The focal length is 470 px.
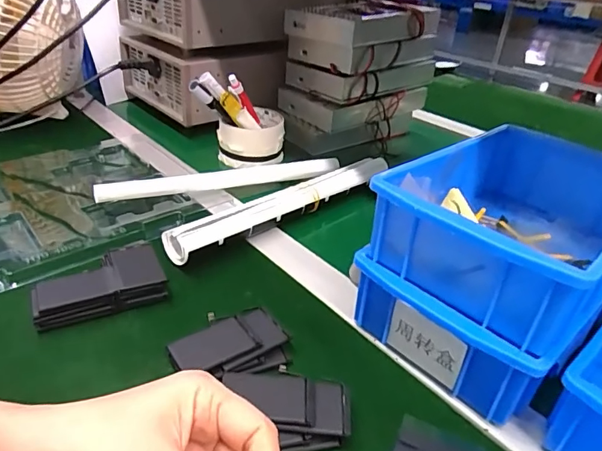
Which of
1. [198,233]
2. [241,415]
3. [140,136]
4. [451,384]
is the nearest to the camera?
[241,415]

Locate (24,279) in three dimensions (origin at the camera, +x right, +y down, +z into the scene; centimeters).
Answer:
(-23.2, 4.5, 37.8)

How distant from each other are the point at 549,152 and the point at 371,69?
28.7 centimetres

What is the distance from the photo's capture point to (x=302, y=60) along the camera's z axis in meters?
0.663

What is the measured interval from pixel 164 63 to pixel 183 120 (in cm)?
8.4

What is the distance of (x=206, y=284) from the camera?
0.406 meters

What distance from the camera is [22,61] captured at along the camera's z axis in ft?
1.860

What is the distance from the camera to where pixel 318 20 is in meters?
0.606

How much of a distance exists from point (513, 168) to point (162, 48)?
49.0cm

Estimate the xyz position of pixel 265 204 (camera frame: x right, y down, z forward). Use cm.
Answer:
(-3.7, -2.2, 47.1)

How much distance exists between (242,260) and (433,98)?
0.641m

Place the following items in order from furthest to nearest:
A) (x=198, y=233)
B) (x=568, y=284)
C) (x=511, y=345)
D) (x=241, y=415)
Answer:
(x=198, y=233) > (x=511, y=345) > (x=568, y=284) > (x=241, y=415)

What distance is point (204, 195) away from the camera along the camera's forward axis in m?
0.523

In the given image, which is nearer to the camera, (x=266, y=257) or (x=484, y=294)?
(x=484, y=294)

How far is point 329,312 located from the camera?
1.272 feet

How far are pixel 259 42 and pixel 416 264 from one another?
1.585ft

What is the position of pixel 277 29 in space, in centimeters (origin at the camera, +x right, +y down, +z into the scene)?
(-3.7, -28.8, 68.3)

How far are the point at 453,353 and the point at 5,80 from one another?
0.607 m

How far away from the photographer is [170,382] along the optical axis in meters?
0.224

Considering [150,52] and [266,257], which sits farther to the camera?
[150,52]

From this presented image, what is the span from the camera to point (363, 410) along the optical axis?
0.311m

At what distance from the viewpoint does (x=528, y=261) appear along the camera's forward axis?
0.249 metres

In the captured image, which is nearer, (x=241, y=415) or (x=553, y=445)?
(x=241, y=415)
